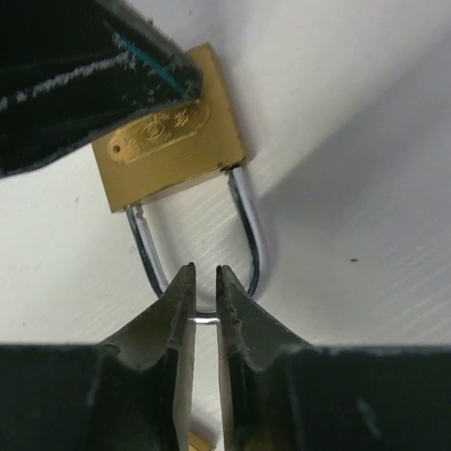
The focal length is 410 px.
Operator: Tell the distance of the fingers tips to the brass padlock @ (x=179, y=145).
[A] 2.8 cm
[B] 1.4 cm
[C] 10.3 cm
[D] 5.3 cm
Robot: D
